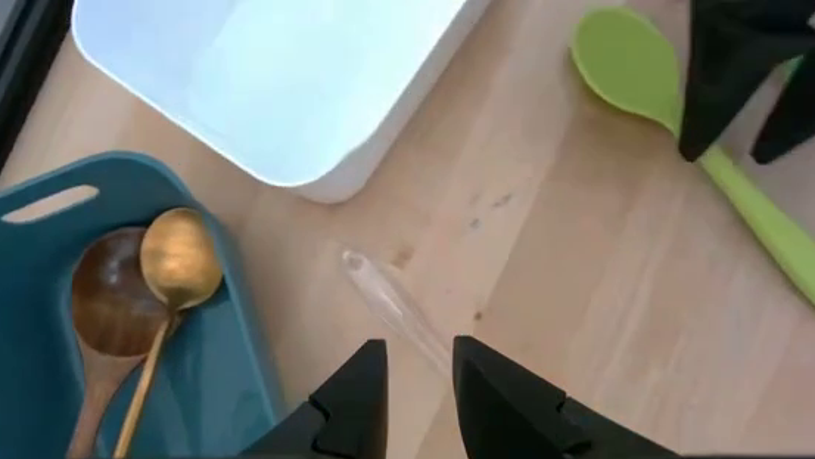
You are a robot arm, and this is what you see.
Which way should the brass spoon at 179,259 slide to reach the nearer side edge of the photo, left or right?
left
Scanning this image left to right, as in English, would you reach the brass spoon at 179,259 before or after the centre?
before
